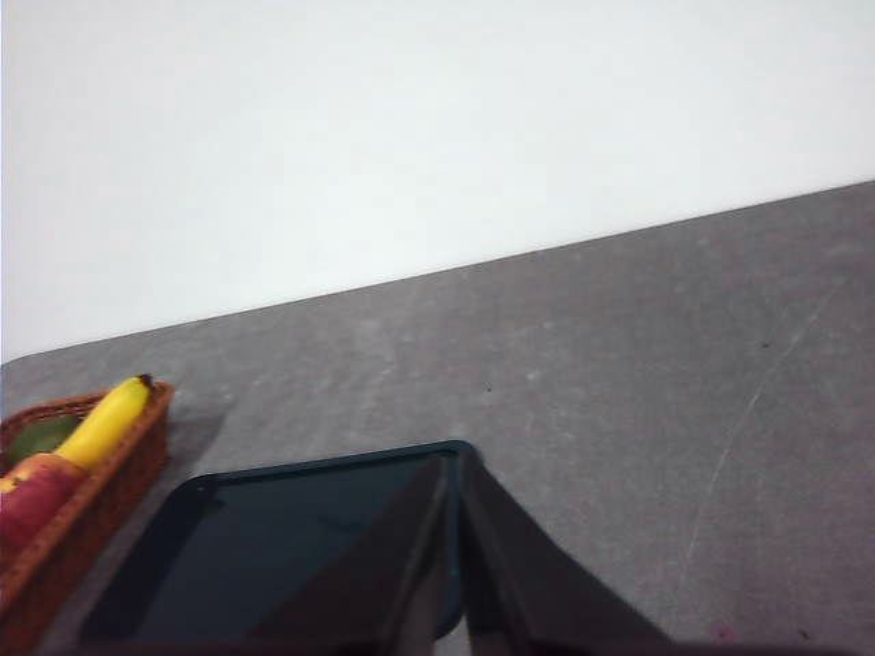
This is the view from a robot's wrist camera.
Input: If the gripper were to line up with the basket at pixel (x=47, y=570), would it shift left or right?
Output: Relative to my fingers, the basket at pixel (x=47, y=570) is on my left.
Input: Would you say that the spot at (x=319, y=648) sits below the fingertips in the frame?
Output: Yes.
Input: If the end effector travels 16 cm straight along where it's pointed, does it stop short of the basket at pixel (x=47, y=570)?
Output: Yes.
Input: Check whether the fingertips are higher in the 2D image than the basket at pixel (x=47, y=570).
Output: Yes.
